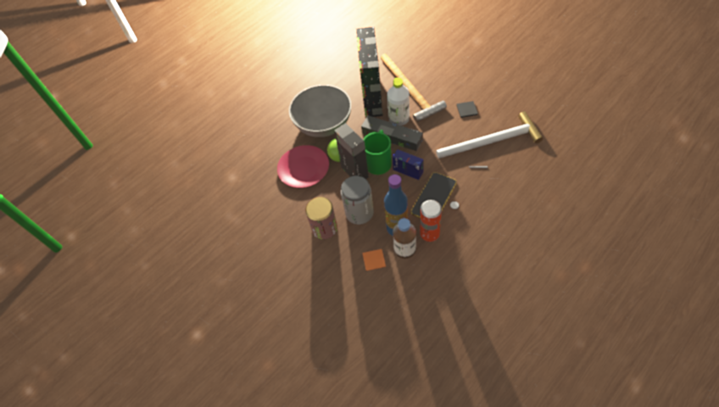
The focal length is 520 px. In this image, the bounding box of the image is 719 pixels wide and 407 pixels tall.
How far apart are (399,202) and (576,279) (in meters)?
0.494

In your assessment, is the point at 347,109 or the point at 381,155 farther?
the point at 347,109

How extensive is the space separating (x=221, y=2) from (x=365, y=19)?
0.596m

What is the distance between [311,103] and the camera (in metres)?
1.696

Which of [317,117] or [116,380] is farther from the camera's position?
[317,117]

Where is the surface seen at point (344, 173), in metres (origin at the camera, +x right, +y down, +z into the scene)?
(-0.045, -0.091, 1.567)

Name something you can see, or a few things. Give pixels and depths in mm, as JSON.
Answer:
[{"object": "tile", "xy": [466, 109], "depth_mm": 1649}, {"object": "hammer", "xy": [495, 137], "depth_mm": 1561}, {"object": "can", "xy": [321, 218], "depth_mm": 1359}]

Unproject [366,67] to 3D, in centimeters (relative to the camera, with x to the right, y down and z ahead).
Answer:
(2.1, -39.4, 150.2)

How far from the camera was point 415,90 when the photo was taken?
169.2 cm

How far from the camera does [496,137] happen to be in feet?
5.122

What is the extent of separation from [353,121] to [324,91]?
0.451ft

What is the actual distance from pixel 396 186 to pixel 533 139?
21.56 inches

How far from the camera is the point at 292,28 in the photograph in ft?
6.405

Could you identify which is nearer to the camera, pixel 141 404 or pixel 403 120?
pixel 141 404

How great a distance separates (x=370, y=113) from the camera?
1.661m

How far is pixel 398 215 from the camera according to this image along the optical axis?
1341 millimetres

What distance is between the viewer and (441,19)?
190.4 cm

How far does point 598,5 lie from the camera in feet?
6.140
